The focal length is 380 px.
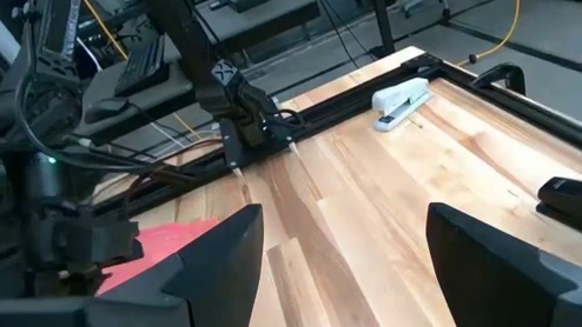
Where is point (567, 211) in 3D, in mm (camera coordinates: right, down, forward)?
(284, 49, 375)

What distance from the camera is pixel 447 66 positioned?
696 mm

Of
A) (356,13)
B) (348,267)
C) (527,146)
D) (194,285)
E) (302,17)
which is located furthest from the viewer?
(356,13)

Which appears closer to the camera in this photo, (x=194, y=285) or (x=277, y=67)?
(x=194, y=285)

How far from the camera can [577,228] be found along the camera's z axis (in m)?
0.369

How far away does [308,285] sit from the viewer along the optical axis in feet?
1.452

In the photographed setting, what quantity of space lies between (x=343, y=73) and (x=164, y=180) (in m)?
2.523

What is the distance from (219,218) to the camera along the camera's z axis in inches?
23.70

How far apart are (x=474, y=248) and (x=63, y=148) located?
39.0 centimetres

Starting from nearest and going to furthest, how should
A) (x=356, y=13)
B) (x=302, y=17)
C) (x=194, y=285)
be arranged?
1. (x=194, y=285)
2. (x=302, y=17)
3. (x=356, y=13)

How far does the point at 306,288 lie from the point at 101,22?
334.2cm

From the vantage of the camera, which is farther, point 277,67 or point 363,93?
point 277,67

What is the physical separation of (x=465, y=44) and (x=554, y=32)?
562 millimetres

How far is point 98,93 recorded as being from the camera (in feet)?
3.841

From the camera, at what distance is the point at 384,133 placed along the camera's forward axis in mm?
628

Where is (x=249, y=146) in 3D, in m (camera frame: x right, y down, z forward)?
(-0.075, -0.032, 0.699)

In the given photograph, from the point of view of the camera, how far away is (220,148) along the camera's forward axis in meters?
0.736

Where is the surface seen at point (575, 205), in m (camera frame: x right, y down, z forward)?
(0.282, 0.042, 0.362)

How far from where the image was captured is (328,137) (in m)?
0.679

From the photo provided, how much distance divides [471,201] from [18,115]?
47.7 centimetres

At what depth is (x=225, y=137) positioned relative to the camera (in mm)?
732

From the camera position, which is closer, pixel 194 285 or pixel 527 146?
pixel 194 285

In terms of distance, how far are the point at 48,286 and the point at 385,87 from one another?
60.7 cm
